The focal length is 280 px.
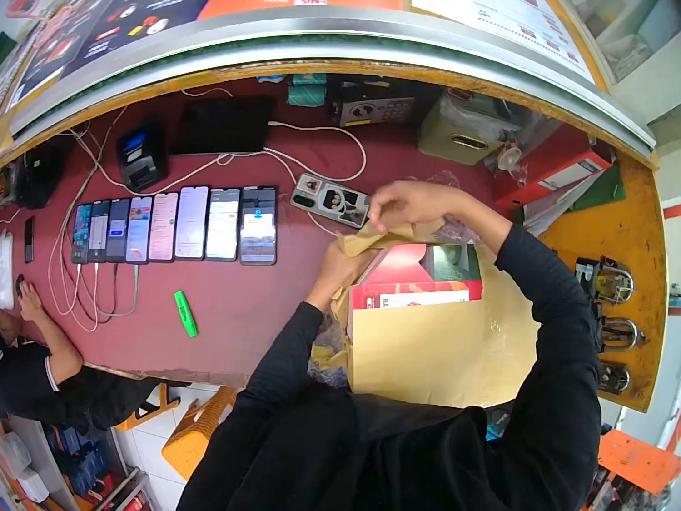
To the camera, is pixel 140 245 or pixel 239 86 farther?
pixel 239 86

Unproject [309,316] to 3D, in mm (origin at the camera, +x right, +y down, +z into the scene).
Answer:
(-49, 96, 432)

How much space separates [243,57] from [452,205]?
29.8cm

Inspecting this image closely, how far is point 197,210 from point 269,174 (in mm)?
182

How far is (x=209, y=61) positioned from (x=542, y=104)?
0.33 metres

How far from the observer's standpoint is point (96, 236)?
527mm

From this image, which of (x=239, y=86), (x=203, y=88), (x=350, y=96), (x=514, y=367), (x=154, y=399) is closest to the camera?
(x=514, y=367)

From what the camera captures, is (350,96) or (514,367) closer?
(514,367)

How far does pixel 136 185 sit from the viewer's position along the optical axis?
20.50 inches

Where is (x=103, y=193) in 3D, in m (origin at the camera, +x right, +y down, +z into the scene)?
(-0.633, -0.168, 0.535)

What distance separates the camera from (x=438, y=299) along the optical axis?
394mm

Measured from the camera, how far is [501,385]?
0.38m

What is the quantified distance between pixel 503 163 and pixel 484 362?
0.41 meters

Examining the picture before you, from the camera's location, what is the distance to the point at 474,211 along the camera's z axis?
1.074 ft

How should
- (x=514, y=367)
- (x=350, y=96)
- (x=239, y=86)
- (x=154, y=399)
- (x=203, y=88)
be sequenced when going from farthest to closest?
(x=154, y=399)
(x=239, y=86)
(x=203, y=88)
(x=350, y=96)
(x=514, y=367)

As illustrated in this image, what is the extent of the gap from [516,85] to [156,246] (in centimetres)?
71.1

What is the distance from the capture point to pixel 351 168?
0.63m

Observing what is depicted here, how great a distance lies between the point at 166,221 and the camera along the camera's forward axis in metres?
0.55

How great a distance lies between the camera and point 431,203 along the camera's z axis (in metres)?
0.34

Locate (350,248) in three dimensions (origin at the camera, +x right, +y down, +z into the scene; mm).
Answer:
(15, -11, 431)

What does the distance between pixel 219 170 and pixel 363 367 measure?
51.1 cm

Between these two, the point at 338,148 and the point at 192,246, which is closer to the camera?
the point at 192,246

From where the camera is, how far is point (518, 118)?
44.0 centimetres
